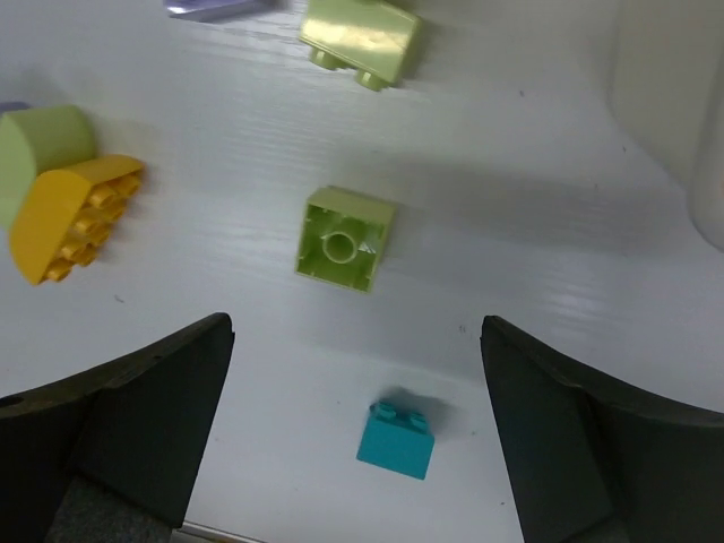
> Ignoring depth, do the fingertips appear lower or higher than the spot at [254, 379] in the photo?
higher
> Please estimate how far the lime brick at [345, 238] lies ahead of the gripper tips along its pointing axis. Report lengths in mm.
37 millimetres
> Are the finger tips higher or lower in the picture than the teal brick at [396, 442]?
higher
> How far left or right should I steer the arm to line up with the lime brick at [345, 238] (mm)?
left 5 millimetres
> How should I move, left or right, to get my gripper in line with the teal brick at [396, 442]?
right
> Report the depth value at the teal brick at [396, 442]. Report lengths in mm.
195 millimetres
